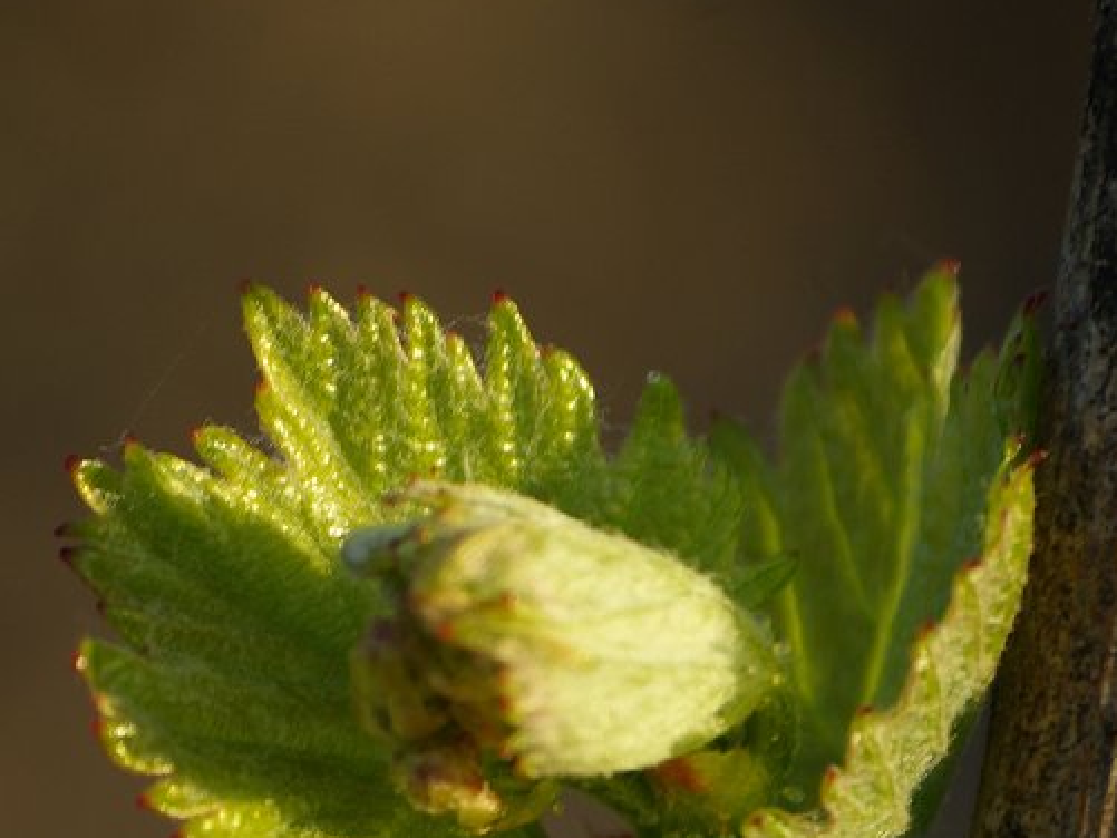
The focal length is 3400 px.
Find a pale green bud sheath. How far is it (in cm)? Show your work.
Pixel: (551, 640)
Edge pixels: (351, 560), (770, 689)
Apparent span = √((770 − 351)² + (689 − 560)²) = 438 px
True span ≈ 1.4 cm
Depth = focal length × true span ÷ apparent span = 3400 × 1.4 ÷ 438 = 10.9 cm
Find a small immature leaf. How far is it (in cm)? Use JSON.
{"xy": [895, 638], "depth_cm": 12.3}
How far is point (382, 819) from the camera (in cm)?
11.8
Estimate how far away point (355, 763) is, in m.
0.118
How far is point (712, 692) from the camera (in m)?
0.112
